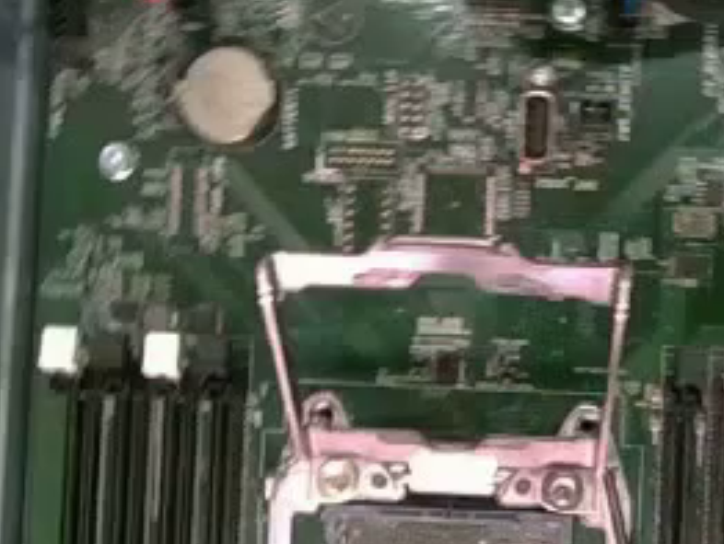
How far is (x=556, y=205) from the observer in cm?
23.7

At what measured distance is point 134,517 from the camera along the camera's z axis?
246 mm

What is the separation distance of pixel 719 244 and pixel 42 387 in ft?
0.49

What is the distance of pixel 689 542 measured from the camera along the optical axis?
9.08 inches

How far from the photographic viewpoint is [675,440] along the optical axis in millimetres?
232

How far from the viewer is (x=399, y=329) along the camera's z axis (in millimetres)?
240

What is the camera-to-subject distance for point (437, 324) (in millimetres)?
240

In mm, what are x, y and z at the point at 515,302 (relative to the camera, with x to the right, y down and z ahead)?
(34, 7, 239)

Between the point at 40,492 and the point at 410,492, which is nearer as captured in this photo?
the point at 410,492

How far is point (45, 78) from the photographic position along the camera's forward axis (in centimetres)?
24.9

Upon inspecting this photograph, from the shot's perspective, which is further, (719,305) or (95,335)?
(95,335)

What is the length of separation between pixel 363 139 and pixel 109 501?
3.78 inches

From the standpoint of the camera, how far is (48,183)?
0.824 feet

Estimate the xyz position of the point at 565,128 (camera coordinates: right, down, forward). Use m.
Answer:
(0.045, -0.032, 0.237)

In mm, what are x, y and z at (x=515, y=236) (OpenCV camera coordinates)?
(34, -8, 239)

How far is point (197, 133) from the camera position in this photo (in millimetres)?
247

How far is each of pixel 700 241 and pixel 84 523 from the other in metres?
0.15

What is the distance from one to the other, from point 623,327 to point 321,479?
7.2 cm

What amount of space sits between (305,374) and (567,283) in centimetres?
6.0

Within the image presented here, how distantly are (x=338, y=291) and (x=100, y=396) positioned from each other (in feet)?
0.18
